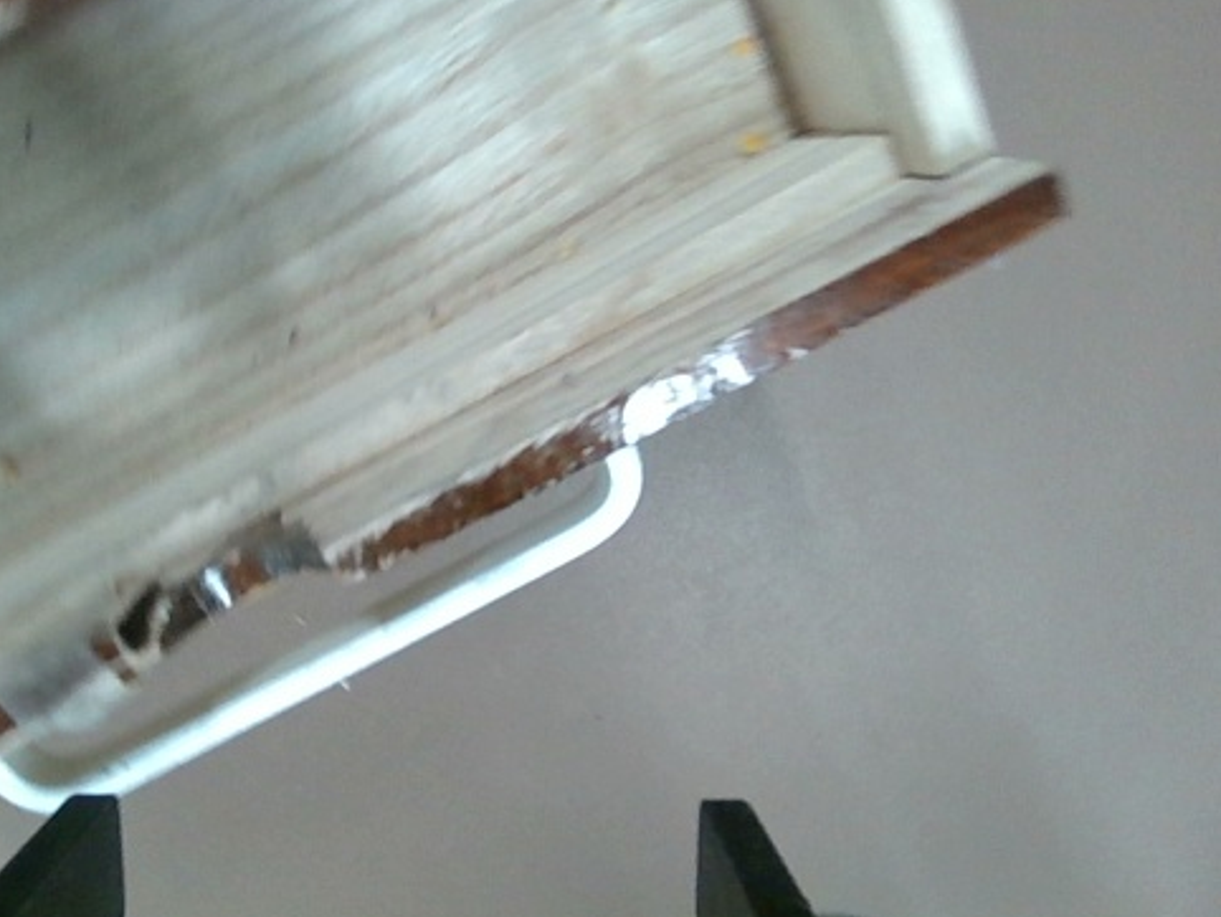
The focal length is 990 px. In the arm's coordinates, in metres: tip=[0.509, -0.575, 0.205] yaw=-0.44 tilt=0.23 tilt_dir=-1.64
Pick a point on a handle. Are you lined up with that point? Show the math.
Handle: at (335, 634)
Spot straight below the gripper: (399, 594)
Gap right in the image ≈ -0.015 m
Gap up in the image ≈ 0.008 m, ignoring height (the point only appears below the landing spot because of the viewpoint)
Image right, in the arm's axes = (cos(yaw), sin(yaw)) = (cos(-0.44), sin(-0.44)) = (0.905, -0.426)
Image up, in the arm's axes = (-sin(yaw), cos(yaw)) = (0.426, 0.905)
Move = gap right × image right + gap up × image up = -0.015 × (0.905, -0.426) + 0.008 × (0.426, 0.905) = (-0.010, 0.014) m
Target = tip + move = (0.509, -0.575) + (-0.010, 0.014) = (0.499, -0.561) m
Distance to move = √((-0.010)² + 0.014²) = 0.017 m
Lined up (within 0.02 m)? 0.017 < 0.02, so yes
